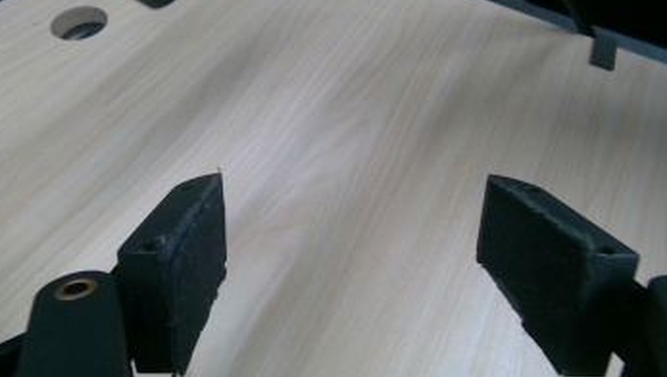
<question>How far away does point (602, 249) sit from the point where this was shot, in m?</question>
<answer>Approximately 0.07 meters.</answer>
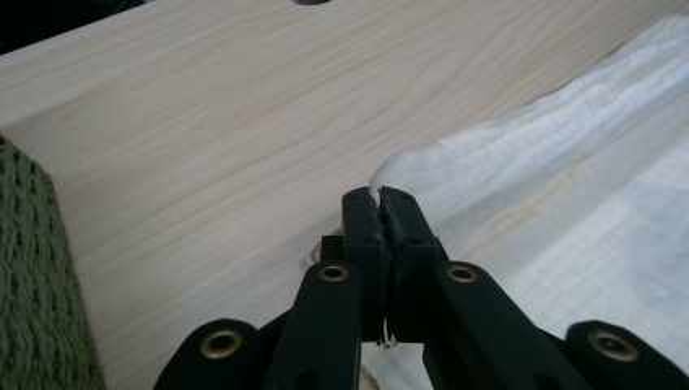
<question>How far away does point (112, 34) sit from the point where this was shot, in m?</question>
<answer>Approximately 0.30 meters.</answer>
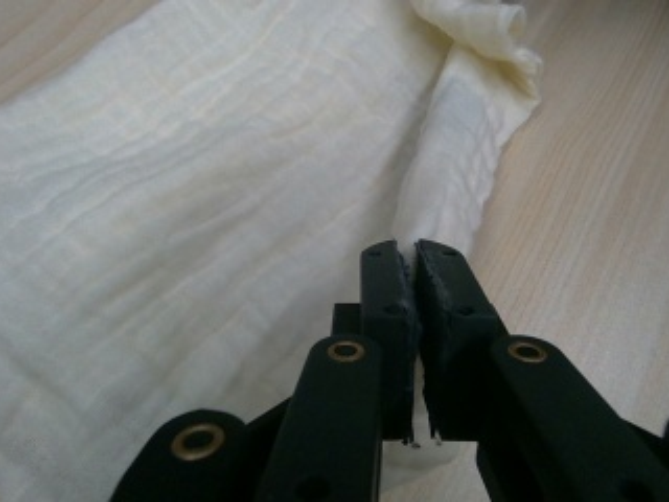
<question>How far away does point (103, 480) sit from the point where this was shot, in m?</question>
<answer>Approximately 0.12 meters.</answer>
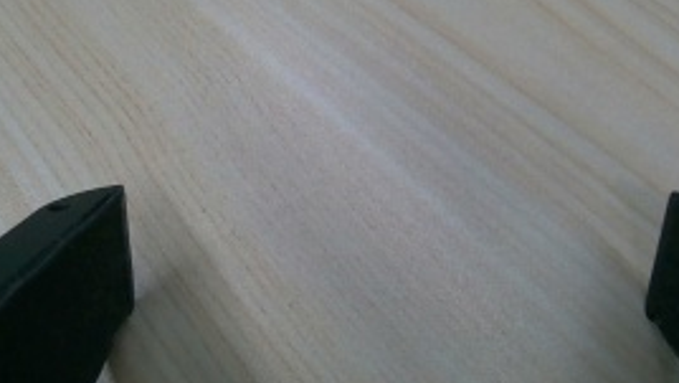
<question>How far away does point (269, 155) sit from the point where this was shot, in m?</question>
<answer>Approximately 0.11 meters.</answer>
